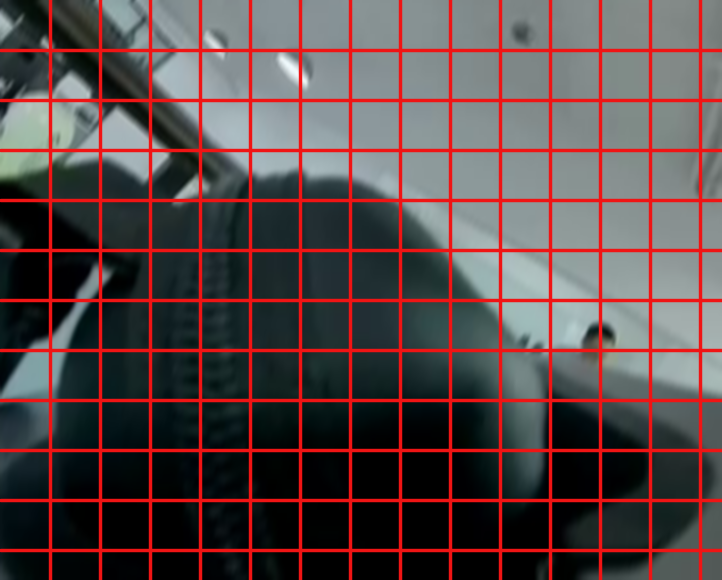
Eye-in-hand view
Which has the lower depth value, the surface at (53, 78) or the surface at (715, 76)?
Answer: the surface at (715, 76)
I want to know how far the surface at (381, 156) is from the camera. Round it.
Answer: 4.6m
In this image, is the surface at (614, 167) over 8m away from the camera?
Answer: no
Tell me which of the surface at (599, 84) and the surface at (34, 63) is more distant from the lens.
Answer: the surface at (34, 63)
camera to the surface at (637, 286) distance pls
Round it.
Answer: 3.0m
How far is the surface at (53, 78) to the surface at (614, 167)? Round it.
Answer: 8.4m
